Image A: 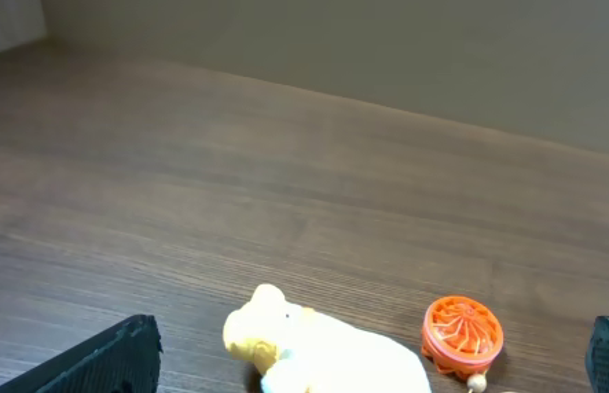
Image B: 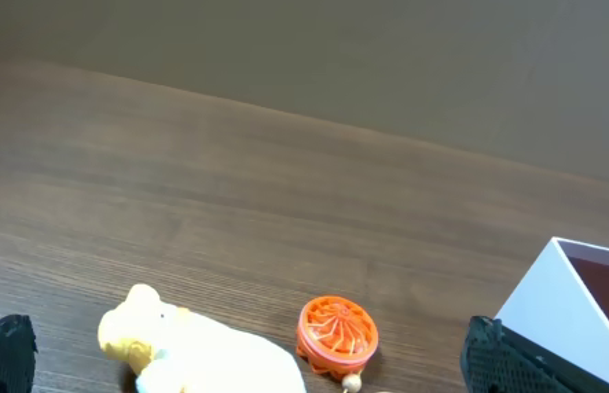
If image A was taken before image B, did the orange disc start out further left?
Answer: no
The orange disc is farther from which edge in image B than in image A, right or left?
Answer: right
